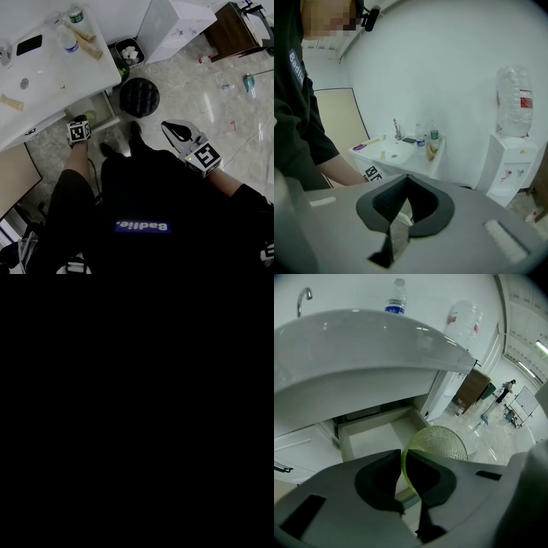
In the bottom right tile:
greater camera distance (pixel column 350, row 378, the open white drawer near column 374, row 434): The open white drawer near column 374, row 434.
estimated 3D distance, the open white drawer near column 374, row 434 to pixel column 433, row 390: 23.8 centimetres.
closer to camera (pixel column 474, row 388 vs pixel column 367, row 444): Pixel column 367, row 444.
